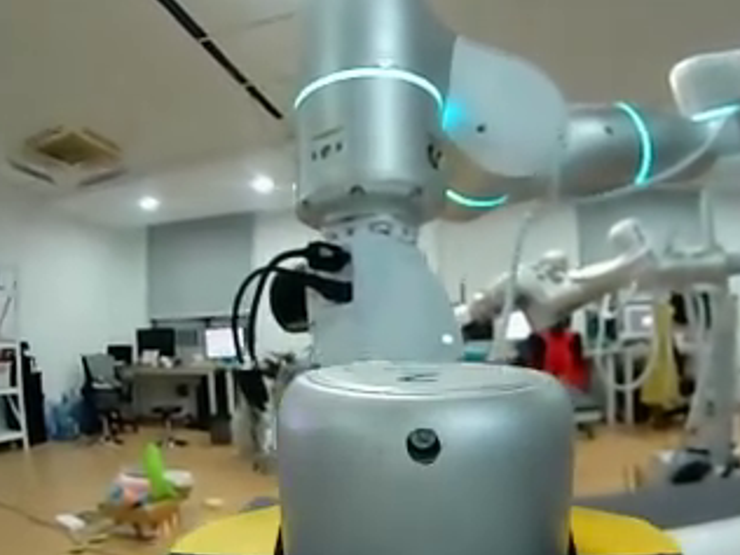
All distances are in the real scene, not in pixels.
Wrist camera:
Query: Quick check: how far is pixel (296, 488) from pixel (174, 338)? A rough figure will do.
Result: I get 5.4 m.
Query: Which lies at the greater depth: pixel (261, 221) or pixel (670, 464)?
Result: That would be pixel (261, 221).
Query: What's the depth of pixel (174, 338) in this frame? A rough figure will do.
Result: Somewhere near 5.0 m.
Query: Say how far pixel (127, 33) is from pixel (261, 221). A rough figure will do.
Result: Roughly 3.0 m in a straight line.
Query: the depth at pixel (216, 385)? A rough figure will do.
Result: Roughly 4.8 m.
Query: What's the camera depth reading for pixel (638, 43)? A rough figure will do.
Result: Its depth is about 2.4 m.
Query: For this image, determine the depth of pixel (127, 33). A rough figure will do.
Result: About 2.3 m from the camera.
